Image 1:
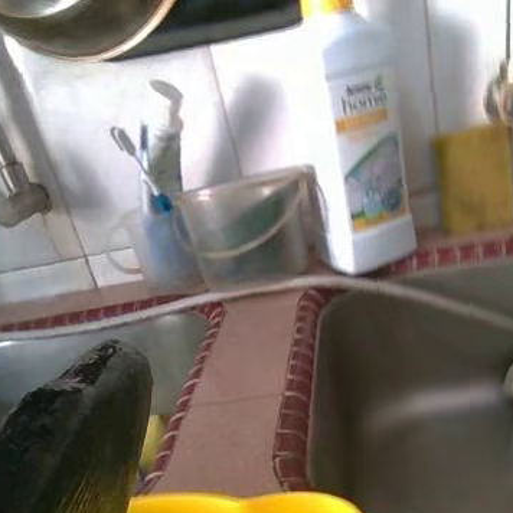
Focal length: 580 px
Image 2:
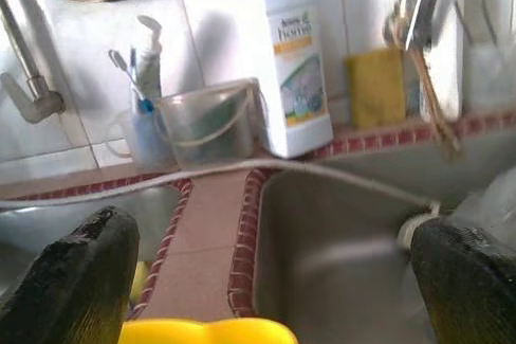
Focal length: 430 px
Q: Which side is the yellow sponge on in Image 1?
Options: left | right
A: right
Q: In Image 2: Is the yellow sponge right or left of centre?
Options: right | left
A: right
